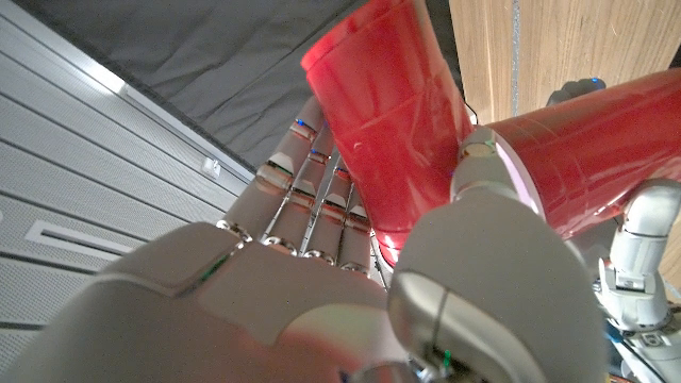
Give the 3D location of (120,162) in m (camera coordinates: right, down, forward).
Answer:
(-1.097, -0.170, 1.157)

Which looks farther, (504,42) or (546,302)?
(504,42)

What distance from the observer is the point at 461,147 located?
10.5cm

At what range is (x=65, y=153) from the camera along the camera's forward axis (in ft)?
3.185

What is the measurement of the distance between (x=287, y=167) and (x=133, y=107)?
1.752 meters

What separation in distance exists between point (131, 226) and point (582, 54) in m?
1.561

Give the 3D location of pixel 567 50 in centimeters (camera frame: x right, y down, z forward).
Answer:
(35.5, -22.0, 37.6)

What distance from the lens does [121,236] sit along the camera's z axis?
1039mm

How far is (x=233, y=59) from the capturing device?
646mm

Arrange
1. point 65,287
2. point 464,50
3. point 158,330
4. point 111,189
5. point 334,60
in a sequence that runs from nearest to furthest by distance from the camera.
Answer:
point 158,330, point 334,60, point 464,50, point 65,287, point 111,189

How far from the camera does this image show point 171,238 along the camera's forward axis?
0.220ft

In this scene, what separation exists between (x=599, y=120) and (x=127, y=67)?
0.897 metres

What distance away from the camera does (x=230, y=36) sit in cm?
60.8

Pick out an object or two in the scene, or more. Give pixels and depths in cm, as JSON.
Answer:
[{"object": "tipped cup", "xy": [388, 117], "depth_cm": 9.6}]

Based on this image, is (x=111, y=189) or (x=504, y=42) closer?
(x=504, y=42)

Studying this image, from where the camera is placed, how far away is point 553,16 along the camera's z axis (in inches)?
14.55

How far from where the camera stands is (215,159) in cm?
181.3

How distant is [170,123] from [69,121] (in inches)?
20.17
